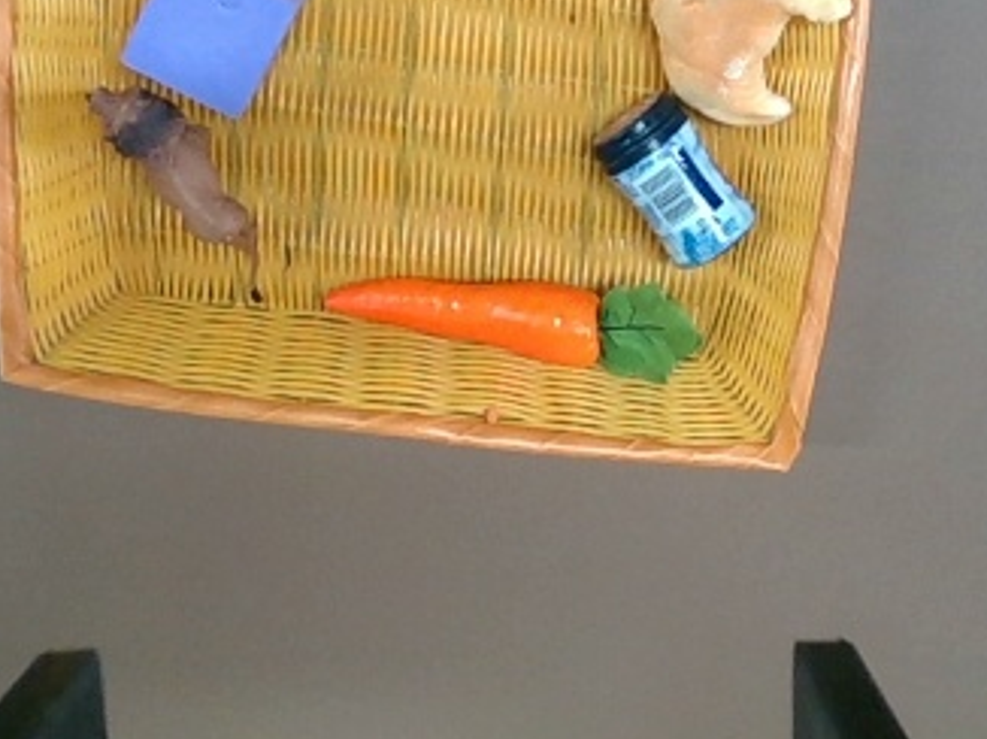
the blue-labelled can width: 4.2 cm
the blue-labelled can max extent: 8.2 cm
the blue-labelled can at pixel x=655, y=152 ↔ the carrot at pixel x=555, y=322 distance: 10.0 cm
